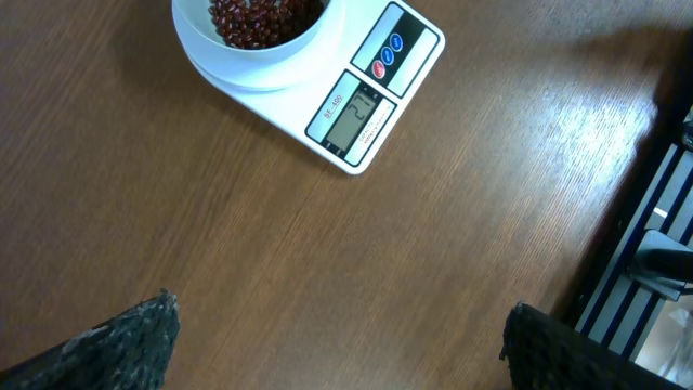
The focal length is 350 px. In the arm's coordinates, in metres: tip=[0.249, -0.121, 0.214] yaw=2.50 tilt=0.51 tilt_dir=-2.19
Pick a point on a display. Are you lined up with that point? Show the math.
Display: pixel (362, 104)
Going straight down, the gripper lands at: (348, 247)
Gap right in the picture ≈ 0.010 m
Gap up in the picture ≈ 0.125 m
Picture right, in the arm's axes = (cos(yaw), sin(yaw)) = (cos(2.50), sin(2.50)) = (-0.801, 0.598)
Picture up, in the arm's axes = (-sin(yaw), cos(yaw)) = (-0.598, -0.801)
Move = gap right × picture right + gap up × picture up = 0.010 × (-0.801, 0.598) + 0.125 × (-0.598, -0.801) = (-0.083, -0.094) m
Goal = tip + move = (0.249, -0.121) + (-0.083, -0.094) = (0.166, -0.215) m
Distance to move = √((-0.083)² + (-0.094)²) = 0.125 m
Lined up (within 0.02 m)? 0.125 ≥ 0.02, so no
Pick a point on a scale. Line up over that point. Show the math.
Scale: pixel (332, 93)
Going straight down, the gripper lands at: (348, 247)
Gap right in the picture ≈ -0.015 m
Gap up in the picture ≈ 0.134 m
Picture right, in the arm's axes = (cos(yaw), sin(yaw)) = (cos(2.50), sin(2.50)) = (-0.801, 0.598)
Picture up, in the arm's axes = (-sin(yaw), cos(yaw)) = (-0.598, -0.801)
Move = gap right × picture right + gap up × picture up = -0.015 × (-0.801, 0.598) + 0.134 × (-0.598, -0.801) = (-0.068, -0.116) m
Goal = tip + move = (0.249, -0.121) + (-0.068, -0.116) = (0.181, -0.237) m
Distance to move = √((-0.068)² + (-0.116)²) = 0.134 m
Lined up before moving (within 0.02 m)? 0.134 ≥ 0.02, so no
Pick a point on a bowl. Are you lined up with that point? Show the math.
Bowl: pixel (251, 55)
Going straight down, the gripper lands at: (348, 247)
Gap right in the picture ≈ -0.072 m
Gap up in the picture ≈ 0.143 m
Picture right, in the arm's axes = (cos(yaw), sin(yaw)) = (cos(2.50), sin(2.50)) = (-0.801, 0.598)
Picture up, in the arm's axes = (-sin(yaw), cos(yaw)) = (-0.598, -0.801)
Move = gap right × picture right + gap up × picture up = -0.072 × (-0.801, 0.598) + 0.143 × (-0.598, -0.801) = (-0.028, -0.158) m
Goal = tip + move = (0.249, -0.121) + (-0.028, -0.158) = (0.221, -0.279) m
Distance to move = √((-0.028)² + (-0.158)²) = 0.160 m
Lined up (within 0.02 m)? 0.160 ≥ 0.02, so no
